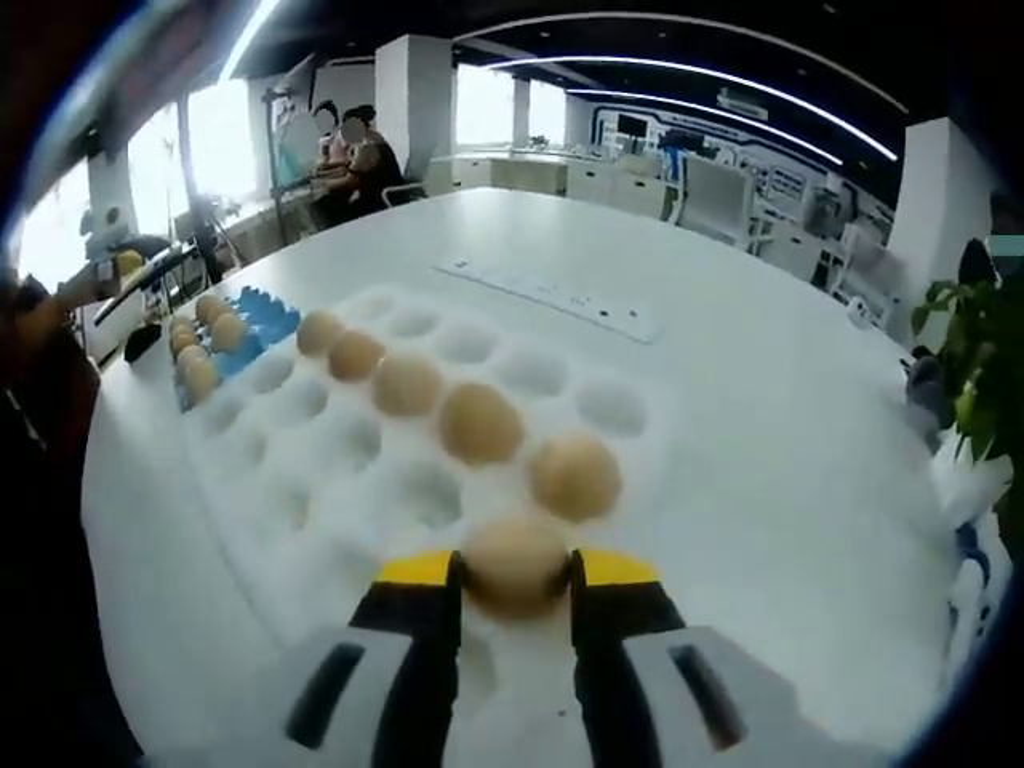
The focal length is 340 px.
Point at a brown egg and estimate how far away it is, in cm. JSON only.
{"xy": [573, 471], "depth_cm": 13.3}
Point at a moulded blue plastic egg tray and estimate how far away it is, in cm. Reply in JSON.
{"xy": [272, 320], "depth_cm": 27.4}
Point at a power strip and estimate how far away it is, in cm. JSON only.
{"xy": [628, 319], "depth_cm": 32.1}
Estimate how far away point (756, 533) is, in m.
0.151
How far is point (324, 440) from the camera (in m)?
0.162
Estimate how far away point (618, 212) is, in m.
0.750
